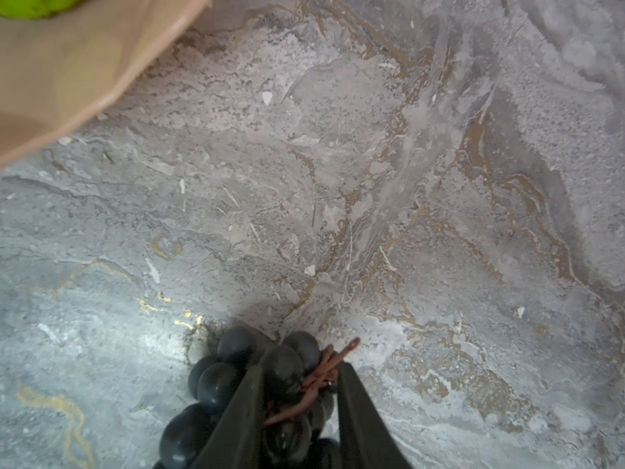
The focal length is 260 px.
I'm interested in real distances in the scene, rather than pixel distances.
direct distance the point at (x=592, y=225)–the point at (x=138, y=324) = 11.0 inches.
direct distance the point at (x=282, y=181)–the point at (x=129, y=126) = 2.9 inches.
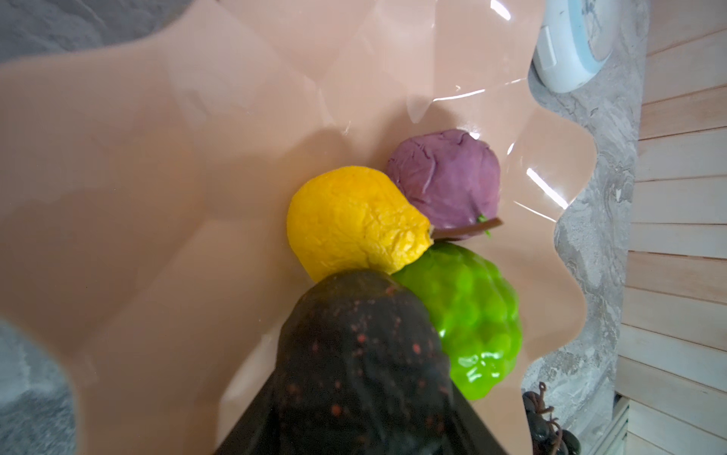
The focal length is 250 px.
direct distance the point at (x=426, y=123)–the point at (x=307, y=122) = 2.8 inches.
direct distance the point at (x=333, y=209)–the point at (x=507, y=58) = 4.6 inches.
